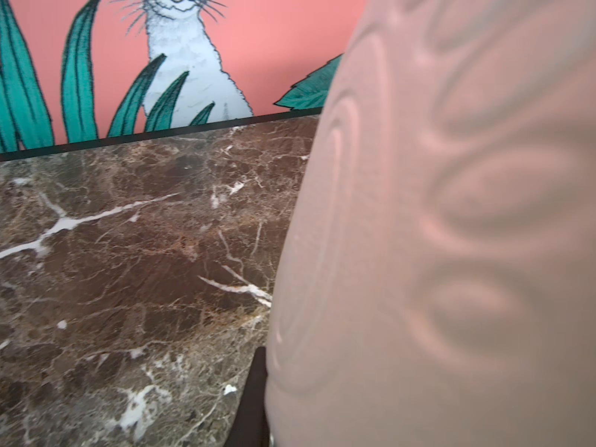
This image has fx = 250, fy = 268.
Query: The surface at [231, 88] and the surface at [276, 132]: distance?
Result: 3.1 inches
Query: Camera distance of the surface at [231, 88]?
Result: 12.3 inches
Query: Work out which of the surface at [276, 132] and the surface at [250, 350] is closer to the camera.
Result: the surface at [250, 350]
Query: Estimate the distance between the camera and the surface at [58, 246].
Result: 7.9 inches
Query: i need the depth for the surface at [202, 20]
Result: 9.6 inches
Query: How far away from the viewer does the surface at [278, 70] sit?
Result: 13.0 inches
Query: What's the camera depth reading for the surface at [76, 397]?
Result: 6.4 inches
